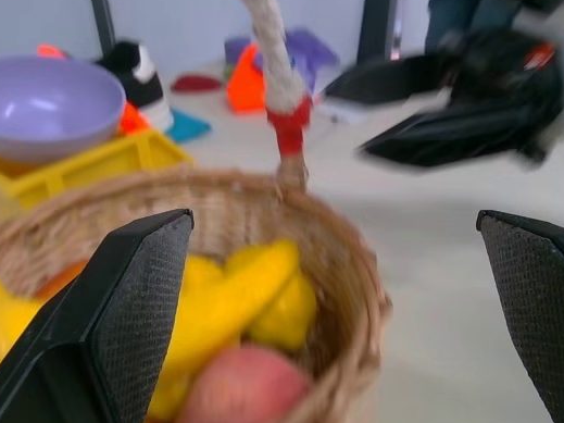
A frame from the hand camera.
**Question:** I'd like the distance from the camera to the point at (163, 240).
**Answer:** 9 cm

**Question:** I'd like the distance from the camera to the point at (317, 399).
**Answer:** 16 cm

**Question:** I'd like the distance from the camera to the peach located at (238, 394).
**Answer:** 18 cm

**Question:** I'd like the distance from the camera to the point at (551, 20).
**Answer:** 18 cm

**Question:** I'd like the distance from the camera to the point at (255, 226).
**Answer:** 27 cm

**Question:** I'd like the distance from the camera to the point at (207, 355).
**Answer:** 21 cm

